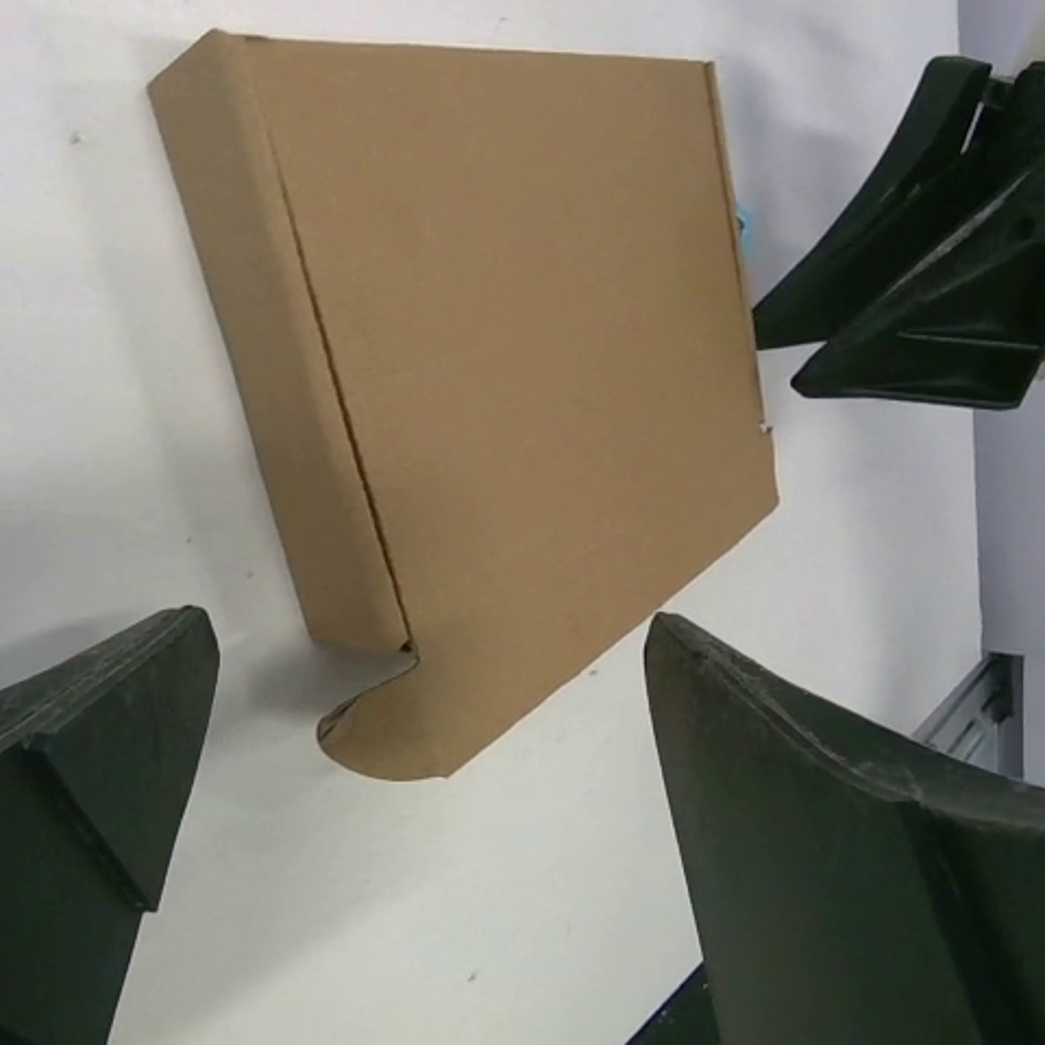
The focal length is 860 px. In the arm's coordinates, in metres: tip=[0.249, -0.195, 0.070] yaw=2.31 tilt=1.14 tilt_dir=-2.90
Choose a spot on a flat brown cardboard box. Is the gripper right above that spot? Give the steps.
Flat brown cardboard box: pixel (510, 327)
Going straight down, the gripper lands at: (229, 606)
Offset right in the picture ≈ 0.059 m
Offset up in the picture ≈ 0.071 m
Picture right, in the arm's axes = (cos(yaw), sin(yaw)) = (cos(2.31), sin(2.31)) = (-0.674, 0.739)
Picture up, in the arm's axes = (-sin(yaw), cos(yaw)) = (-0.739, -0.674)
Move = offset right × picture right + offset up × picture up = 0.059 × (-0.674, 0.739) + 0.071 × (-0.739, -0.674) = (-0.092, -0.004) m
New position = tip + move = (0.249, -0.195) + (-0.092, -0.004) = (0.157, -0.199) m
Distance to move = √((-0.092)² + (-0.004)²) = 0.092 m
Lined up (within 0.02 m)? 0.092 ≥ 0.02, so no
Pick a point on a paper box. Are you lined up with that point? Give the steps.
Paper box: pixel (510, 371)
Going straight down, the gripper lands at: (229, 606)
Offset right in the picture ≈ 0.060 m
Offset up in the picture ≈ 0.059 m
Picture right, in the arm's axes = (cos(yaw), sin(yaw)) = (cos(2.31), sin(2.31)) = (-0.674, 0.739)
Picture up, in the arm's axes = (-sin(yaw), cos(yaw)) = (-0.739, -0.674)
Move = offset right × picture right + offset up × picture up = 0.060 × (-0.674, 0.739) + 0.059 × (-0.739, -0.674) = (-0.084, 0.005) m
New position = tip + move = (0.249, -0.195) + (-0.084, 0.005) = (0.165, -0.190) m
Distance to move = √((-0.084)² + 0.005²) = 0.084 m
Lined up (within 0.02 m)? 0.084 ≥ 0.02, so no
